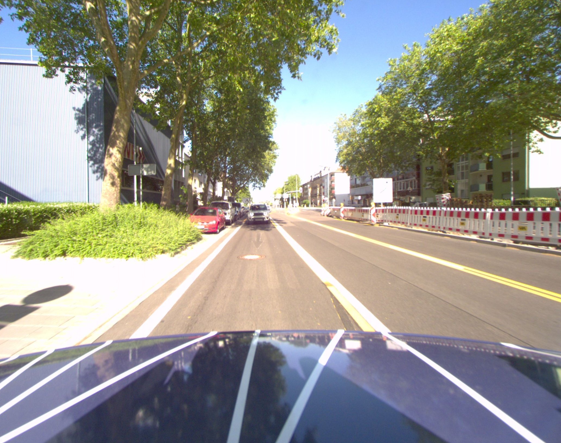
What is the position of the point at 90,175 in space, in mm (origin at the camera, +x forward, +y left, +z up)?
(17792, 14958, 3600)

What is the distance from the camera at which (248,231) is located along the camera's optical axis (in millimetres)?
15986

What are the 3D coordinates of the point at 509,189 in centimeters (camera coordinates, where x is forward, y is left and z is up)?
(3275, -2760, 396)

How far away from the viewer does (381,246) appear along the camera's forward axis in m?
9.70

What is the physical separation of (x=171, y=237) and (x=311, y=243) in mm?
5565

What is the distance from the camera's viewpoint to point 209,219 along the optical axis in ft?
43.3

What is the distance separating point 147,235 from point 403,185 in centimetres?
5515

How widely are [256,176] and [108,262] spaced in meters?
42.1

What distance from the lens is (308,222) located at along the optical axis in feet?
70.6

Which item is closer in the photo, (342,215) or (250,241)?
(250,241)

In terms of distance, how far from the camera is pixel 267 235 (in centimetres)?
1349

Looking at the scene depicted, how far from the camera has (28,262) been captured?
5882mm

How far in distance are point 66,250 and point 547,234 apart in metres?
24.2

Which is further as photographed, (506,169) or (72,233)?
(506,169)

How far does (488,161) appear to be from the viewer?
36460 millimetres

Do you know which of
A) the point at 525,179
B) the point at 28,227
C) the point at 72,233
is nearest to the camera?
the point at 72,233

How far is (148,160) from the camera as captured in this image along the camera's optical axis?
25.8 m

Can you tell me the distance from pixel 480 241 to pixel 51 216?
1729 centimetres

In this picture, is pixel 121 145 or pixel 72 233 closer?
pixel 72 233

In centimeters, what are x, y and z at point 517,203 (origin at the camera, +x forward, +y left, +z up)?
(2622, -2269, 181)

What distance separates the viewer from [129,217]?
7.82 metres

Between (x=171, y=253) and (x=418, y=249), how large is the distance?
8.14 metres

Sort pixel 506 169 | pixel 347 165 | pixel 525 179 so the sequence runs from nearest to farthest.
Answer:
pixel 525 179, pixel 506 169, pixel 347 165
